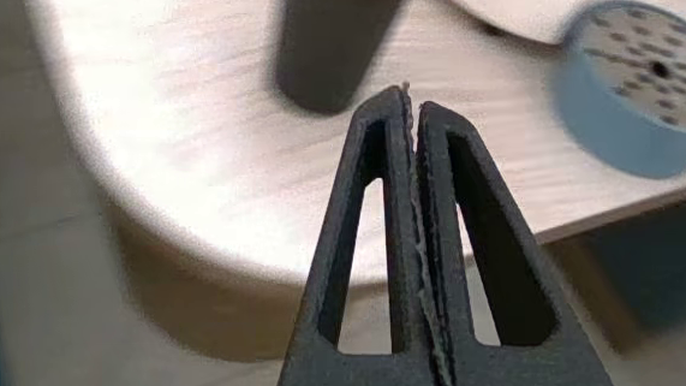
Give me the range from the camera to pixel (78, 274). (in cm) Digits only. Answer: 119.0
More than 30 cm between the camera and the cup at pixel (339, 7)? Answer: Yes.
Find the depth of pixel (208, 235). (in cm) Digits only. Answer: 43.5
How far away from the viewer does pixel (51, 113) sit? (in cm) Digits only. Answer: 134.1
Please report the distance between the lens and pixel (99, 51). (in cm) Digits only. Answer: 49.2
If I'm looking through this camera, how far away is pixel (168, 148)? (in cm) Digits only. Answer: 46.3
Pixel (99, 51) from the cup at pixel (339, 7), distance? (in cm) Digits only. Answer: 17.0
